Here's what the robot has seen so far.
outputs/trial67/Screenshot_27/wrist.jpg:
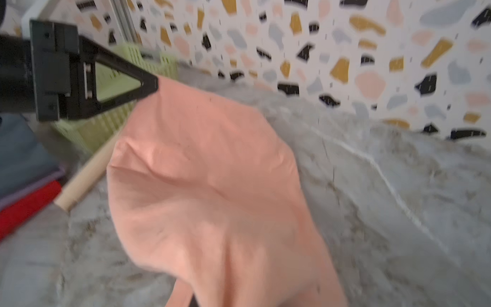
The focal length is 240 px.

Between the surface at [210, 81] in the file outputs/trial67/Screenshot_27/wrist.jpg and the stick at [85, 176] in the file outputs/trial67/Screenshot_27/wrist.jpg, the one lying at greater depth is the surface at [210, 81] in the file outputs/trial67/Screenshot_27/wrist.jpg.
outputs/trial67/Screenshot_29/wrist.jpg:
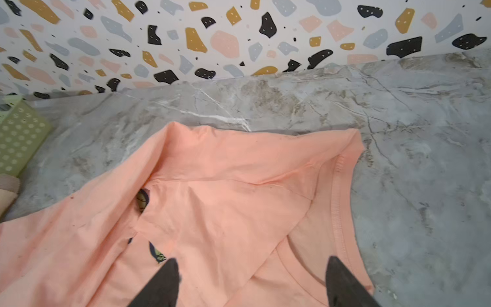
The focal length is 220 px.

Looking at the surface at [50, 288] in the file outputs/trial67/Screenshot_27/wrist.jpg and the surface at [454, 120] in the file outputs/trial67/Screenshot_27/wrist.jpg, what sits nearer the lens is the surface at [50, 288] in the file outputs/trial67/Screenshot_27/wrist.jpg.
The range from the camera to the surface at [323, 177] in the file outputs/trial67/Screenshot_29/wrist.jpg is 30.8 cm.
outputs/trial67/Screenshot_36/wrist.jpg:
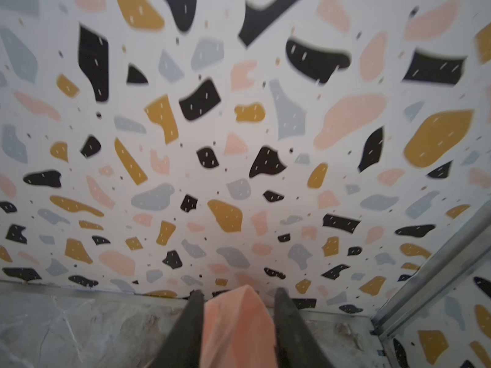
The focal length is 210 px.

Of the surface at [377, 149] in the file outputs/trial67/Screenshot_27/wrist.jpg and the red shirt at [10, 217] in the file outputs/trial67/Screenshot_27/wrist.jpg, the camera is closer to the red shirt at [10, 217] in the file outputs/trial67/Screenshot_27/wrist.jpg.
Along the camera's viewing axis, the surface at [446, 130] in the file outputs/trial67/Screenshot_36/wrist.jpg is 22.3 cm out.
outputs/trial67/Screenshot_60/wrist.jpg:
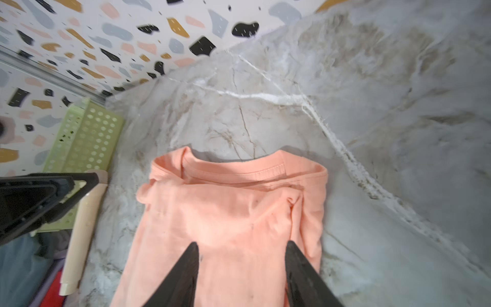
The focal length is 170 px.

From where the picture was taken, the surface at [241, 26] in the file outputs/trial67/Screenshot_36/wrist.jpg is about 17.3 cm away.
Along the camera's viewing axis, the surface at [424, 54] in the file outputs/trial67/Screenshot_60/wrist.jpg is 14.2 cm out.
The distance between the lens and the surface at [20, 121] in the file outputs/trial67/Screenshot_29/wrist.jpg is 46.6 cm.
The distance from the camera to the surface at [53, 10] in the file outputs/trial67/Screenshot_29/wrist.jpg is 41.8 cm.
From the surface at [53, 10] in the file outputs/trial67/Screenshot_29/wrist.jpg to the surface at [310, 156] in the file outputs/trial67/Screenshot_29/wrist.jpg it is 53.5 cm.
